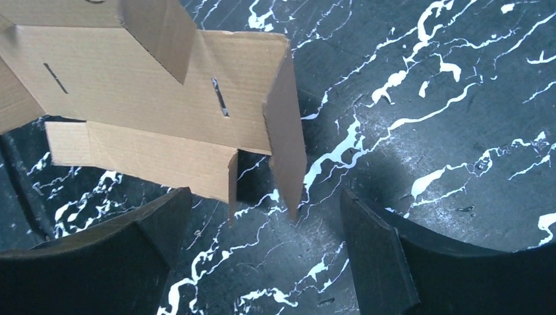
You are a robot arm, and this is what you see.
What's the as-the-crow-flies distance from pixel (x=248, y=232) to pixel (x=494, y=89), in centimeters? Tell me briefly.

The actual distance between pixel (x=248, y=232) and pixel (x=494, y=89) is close to 20.3 centimeters.

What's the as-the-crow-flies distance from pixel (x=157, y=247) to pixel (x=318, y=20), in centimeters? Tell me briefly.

The actual distance between pixel (x=157, y=247) and pixel (x=318, y=20) is close to 19.7 centimeters.

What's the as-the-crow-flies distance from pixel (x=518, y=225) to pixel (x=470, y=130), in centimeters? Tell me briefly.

The actual distance between pixel (x=518, y=225) and pixel (x=470, y=130) is close to 6.5 centimeters.

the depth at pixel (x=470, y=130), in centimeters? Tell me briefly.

From where the picture was taken, pixel (x=470, y=130) is about 18.6 centimeters away.

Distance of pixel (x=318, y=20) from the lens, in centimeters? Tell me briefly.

From the viewpoint of this photo, pixel (x=318, y=20) is 22.2 centimeters away.

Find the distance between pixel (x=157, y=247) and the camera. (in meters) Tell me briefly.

In this image, the depth of pixel (x=157, y=247) is roughly 0.106 meters.

